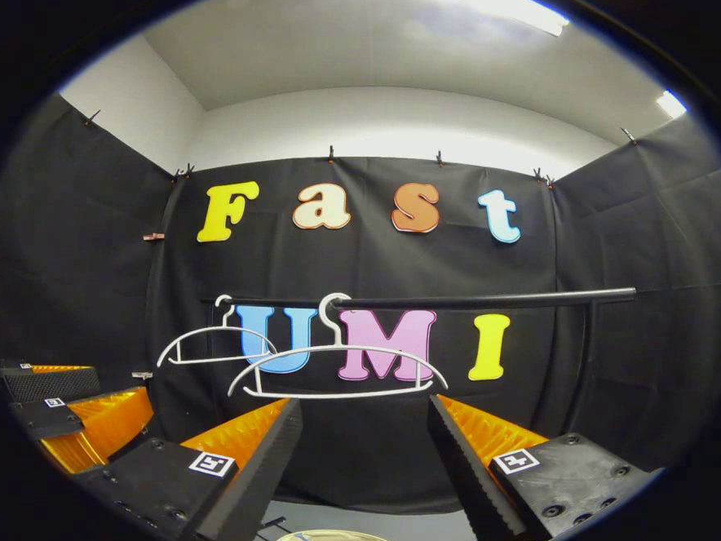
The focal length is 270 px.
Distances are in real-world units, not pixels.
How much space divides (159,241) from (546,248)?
183.0 cm

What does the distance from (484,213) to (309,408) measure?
3.839 ft

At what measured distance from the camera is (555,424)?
2.378ft

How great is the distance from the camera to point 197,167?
45.53 inches

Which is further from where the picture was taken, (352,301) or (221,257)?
(221,257)

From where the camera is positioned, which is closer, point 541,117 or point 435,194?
point 435,194

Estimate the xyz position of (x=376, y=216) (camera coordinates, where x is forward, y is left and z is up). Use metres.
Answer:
(1.034, -0.064, 0.247)

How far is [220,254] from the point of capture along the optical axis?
98.8 centimetres

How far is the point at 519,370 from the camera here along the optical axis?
904 mm

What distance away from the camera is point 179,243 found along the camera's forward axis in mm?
985

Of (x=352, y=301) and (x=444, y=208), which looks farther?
(x=444, y=208)

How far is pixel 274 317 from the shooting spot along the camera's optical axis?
0.93 m

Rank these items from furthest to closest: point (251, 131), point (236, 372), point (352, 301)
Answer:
point (251, 131)
point (236, 372)
point (352, 301)

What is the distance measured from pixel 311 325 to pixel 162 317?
702mm

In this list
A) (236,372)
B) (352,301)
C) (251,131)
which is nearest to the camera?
(352,301)

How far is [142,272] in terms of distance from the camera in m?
0.89

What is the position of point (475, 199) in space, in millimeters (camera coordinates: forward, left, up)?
(1052, -510, 366)

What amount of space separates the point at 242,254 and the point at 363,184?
0.61 metres

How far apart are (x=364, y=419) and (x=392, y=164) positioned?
123.0 cm

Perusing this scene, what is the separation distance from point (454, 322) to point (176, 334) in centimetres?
118.5

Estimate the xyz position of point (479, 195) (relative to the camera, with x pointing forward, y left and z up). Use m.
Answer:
(1.058, -0.536, 0.393)

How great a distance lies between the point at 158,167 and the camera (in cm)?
97.5

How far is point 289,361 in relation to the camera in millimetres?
884
